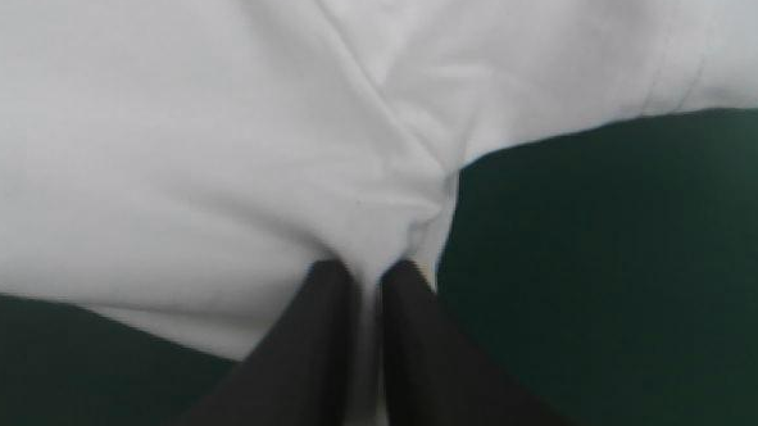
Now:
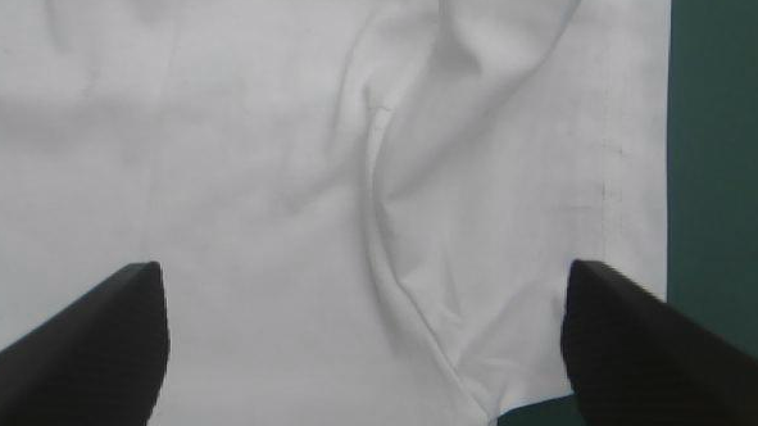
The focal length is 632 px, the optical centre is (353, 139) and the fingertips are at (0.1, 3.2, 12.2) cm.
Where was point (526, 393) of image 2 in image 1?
[513, 129]
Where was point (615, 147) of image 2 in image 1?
out of view
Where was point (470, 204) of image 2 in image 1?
out of view
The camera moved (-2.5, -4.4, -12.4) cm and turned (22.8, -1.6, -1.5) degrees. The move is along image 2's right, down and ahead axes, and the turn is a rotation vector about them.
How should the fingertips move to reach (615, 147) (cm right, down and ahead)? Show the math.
Match in image 1: out of view, so can't triangulate
Depth ≈ 23.9 cm
Right of the camera = (x - centre x) · depth / focal length = (615 - 353) · 23.9 / 632 = 9.9 cm
Down from the camera = (y - centre y) · depth / focal length = (147 - 139) · 23.9 / 632 = 0.3 cm
From the fingertips = (right, down, depth) - fingertips = (9.9, 0.3, 23.9) - (0.1, 3.2, 12.2) = (9.8, -2.9, 11.7) cm
Would the fingertips close on that exact spot? no
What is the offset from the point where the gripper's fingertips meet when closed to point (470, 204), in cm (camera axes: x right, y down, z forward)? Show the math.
Match in image 1: out of view, so can't triangulate
Depth ≈ 25.0 cm
Right of the camera = (x - centre x) · depth / focal length = (470 - 353) · 25.0 / 632 = 4.6 cm
Down from the camera = (y - centre y) · depth / focal length = (204 - 139) · 25.0 / 632 = 2.6 cm
From the fingertips = (right, down, depth) - fingertips = (4.6, 2.6, 25.0) - (0.1, 3.2, 12.2) = (4.5, -0.6, 12.8) cm
Would the fingertips close on that exact spot? no
